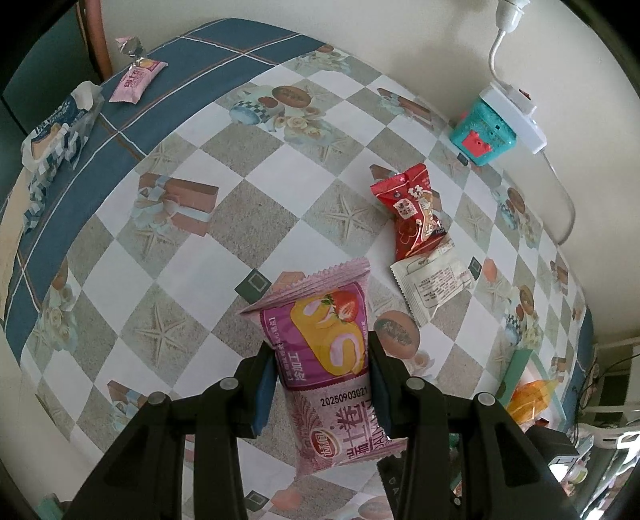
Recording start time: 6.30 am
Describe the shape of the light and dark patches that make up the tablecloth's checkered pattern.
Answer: The patches are diamond-shaped squares set at an angle.
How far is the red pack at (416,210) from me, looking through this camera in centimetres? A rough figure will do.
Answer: 19
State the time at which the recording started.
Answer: The recording started at 6.30 am.
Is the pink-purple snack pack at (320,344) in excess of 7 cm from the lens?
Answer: Yes.
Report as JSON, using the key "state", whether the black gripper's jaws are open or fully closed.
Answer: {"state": "open"}
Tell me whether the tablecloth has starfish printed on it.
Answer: Yes, it does.
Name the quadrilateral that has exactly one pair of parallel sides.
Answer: A trapezoid (trapezium in British English)
